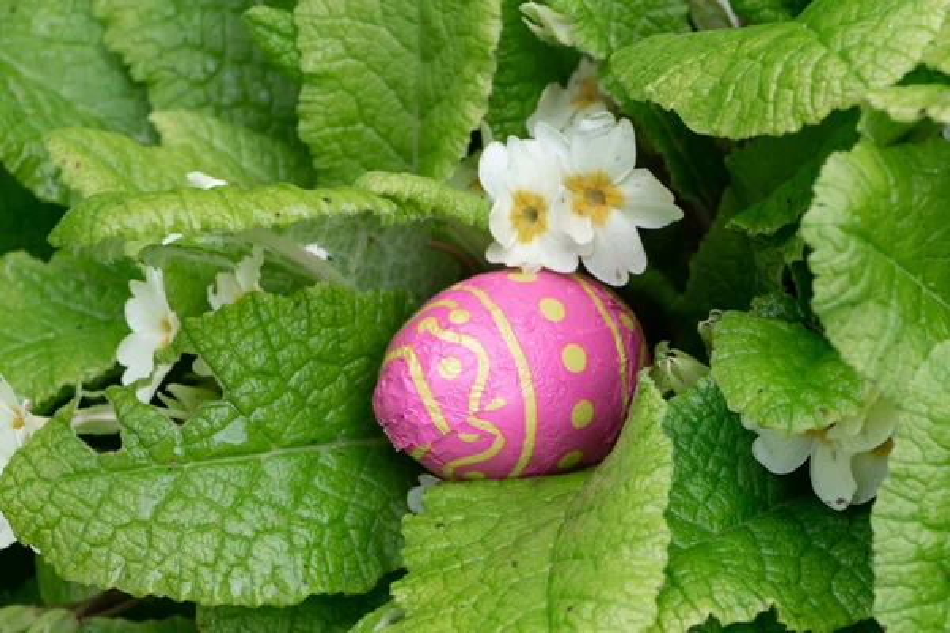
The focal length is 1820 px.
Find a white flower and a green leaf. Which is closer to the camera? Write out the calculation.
White flower: pixel (608, 195), depth ≈ 32.4 cm
Green leaf: pixel (284, 220), depth ≈ 28.7 cm
Compare the depths: 28.7 < 32.4
Answer: green leaf
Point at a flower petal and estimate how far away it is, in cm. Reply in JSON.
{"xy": [616, 252], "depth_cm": 32.2}
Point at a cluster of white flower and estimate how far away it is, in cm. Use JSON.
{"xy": [573, 189], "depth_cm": 32.5}
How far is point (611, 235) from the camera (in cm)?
32.3
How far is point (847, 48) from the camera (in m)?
0.281
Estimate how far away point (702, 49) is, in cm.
29.7
